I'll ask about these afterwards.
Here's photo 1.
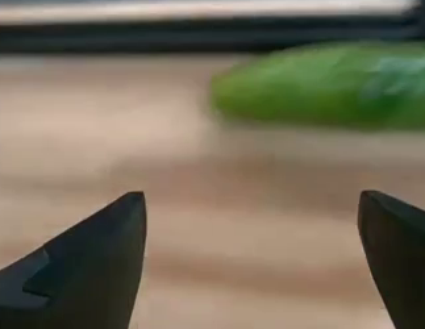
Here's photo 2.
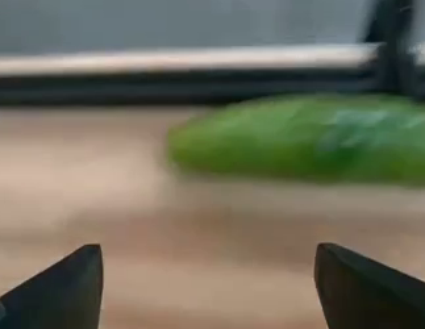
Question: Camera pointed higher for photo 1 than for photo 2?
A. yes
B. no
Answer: B. no

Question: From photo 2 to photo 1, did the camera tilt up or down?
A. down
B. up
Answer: A. down

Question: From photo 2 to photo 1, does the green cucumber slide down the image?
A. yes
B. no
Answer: B. no

